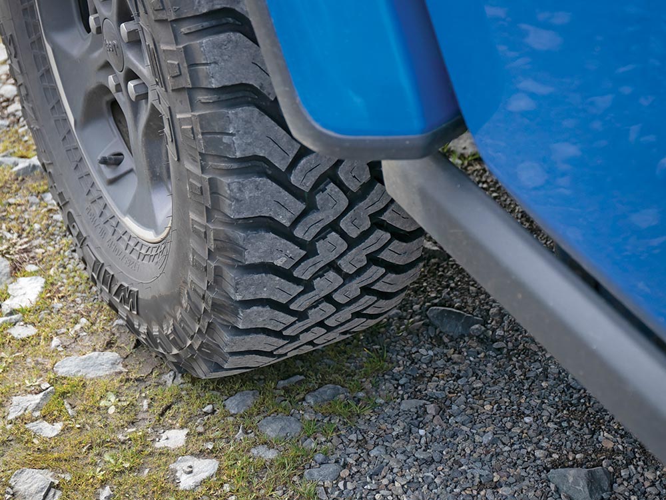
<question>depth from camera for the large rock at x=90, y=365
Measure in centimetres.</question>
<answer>Close to 123.0 cm.</answer>
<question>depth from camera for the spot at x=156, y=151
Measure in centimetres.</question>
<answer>Close to 113.9 cm.</answer>
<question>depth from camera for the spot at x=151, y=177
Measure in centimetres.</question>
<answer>Close to 115.1 cm.</answer>
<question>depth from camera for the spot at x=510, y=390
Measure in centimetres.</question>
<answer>Close to 115.5 cm.</answer>
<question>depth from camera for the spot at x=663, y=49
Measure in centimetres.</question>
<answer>Close to 66.9 cm.</answer>
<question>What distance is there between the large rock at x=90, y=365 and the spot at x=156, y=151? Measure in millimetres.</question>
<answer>Approximately 258 mm.</answer>
